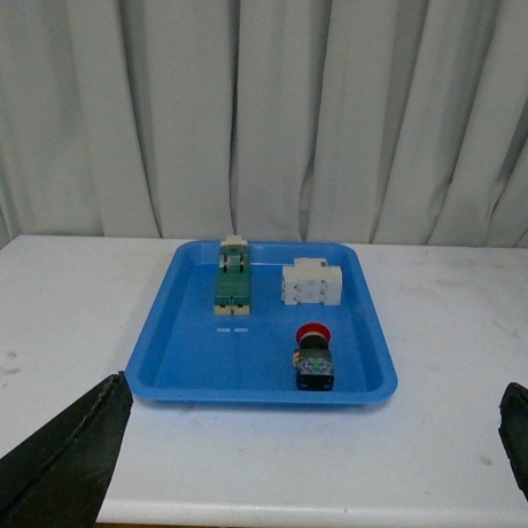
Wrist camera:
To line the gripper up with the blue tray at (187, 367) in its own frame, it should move 94mm to the left and 259mm down.
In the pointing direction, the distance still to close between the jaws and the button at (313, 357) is 286mm.
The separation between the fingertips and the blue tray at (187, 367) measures 412mm.
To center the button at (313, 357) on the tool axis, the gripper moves 39mm to the right and 229mm down.
